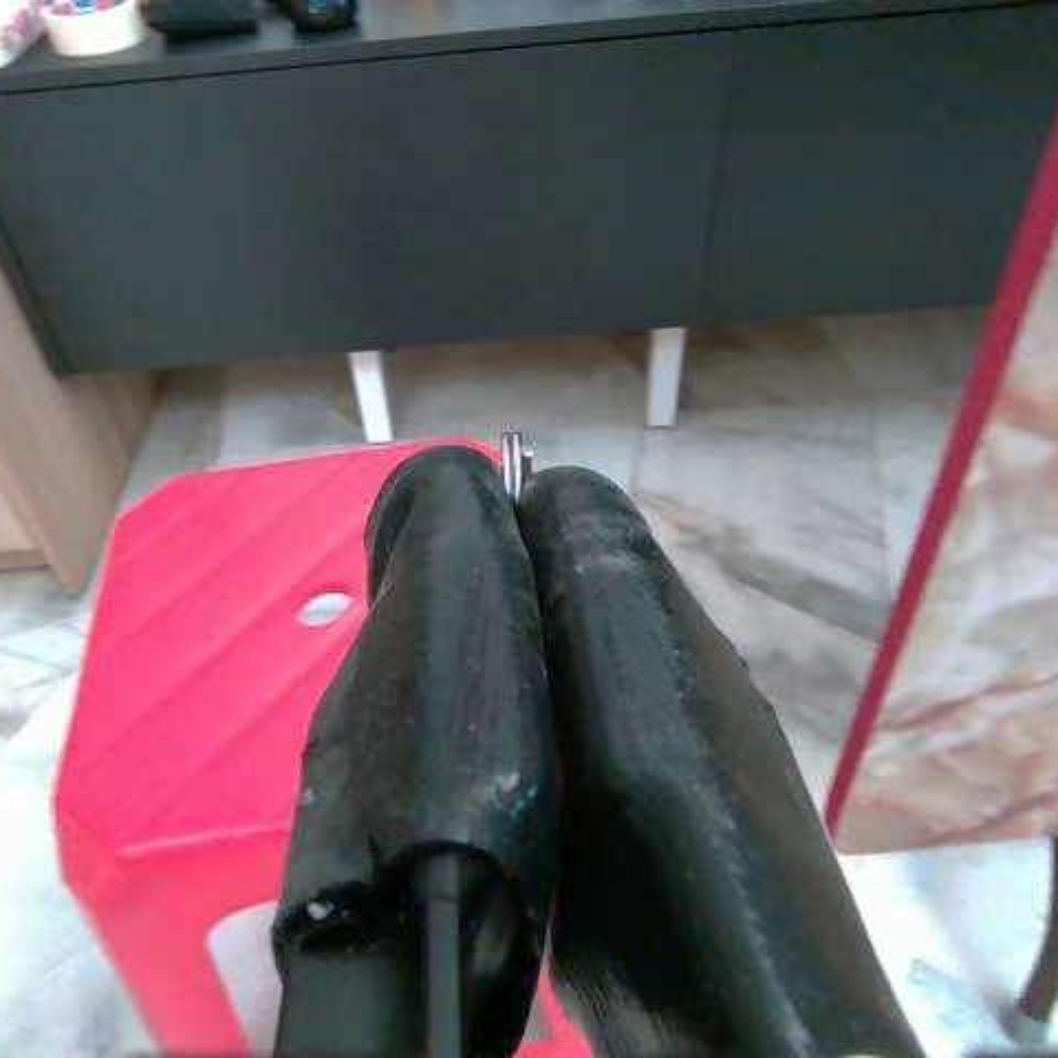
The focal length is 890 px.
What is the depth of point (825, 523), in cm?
111.2
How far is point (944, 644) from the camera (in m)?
0.436
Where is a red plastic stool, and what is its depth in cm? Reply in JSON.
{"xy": [236, 686], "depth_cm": 44.5}
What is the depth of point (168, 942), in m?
0.436
